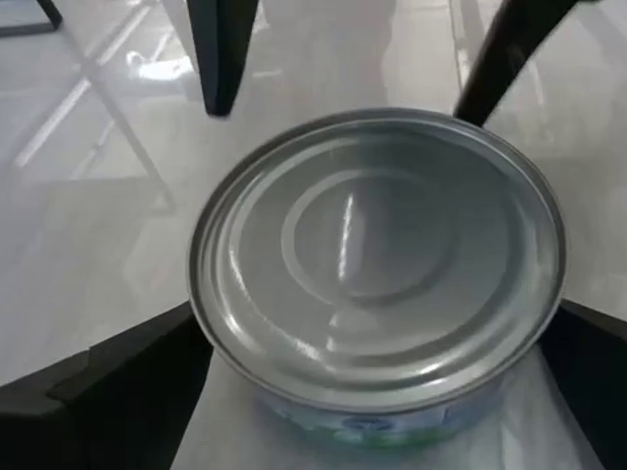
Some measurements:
Checking: how far is the silver-topped can seen at (375, 255) from my camera right now?
1. 4.9 centimeters 2. 9.1 centimeters
Answer: 2.
Checking: how far is the point at (334, 94) from my camera right now?
1. 13.3 centimeters 2. 19.5 centimeters
Answer: 2.
Checking: how far is the point at (234, 226) from my camera right now?
1. 9.9 centimeters 2. 5.7 centimeters
Answer: 1.
Checking: how far is the point at (621, 27) from my camera right now?
1. 36.8 centimeters 2. 10.0 centimeters 3. 19.2 centimeters
Answer: 3.
Checking: how far is the point at (48, 435) from my camera right now?
1. 5.5 centimeters 2. 3.7 centimeters
Answer: 1.
